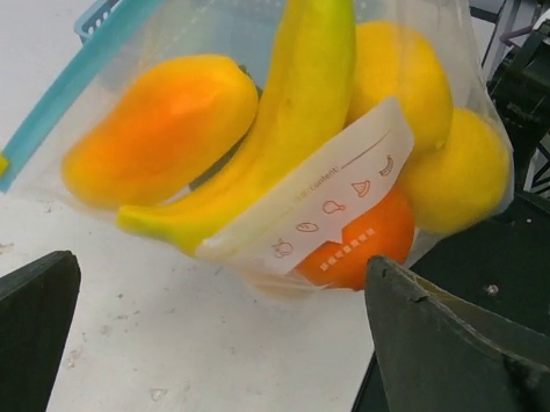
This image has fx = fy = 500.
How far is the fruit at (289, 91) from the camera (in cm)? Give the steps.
True span ≈ 14.3 cm
Endpoints: (175, 242), (354, 6)
Span in the image = √((354 − 175)² + (242 − 6)²) = 296 px
Distance from the camera = focal length × true span ÷ span in the image = 500 × 14.3 ÷ 296 = 24.2 cm
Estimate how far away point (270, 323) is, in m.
0.45
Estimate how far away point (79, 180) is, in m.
0.27
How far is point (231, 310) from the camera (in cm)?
45.3
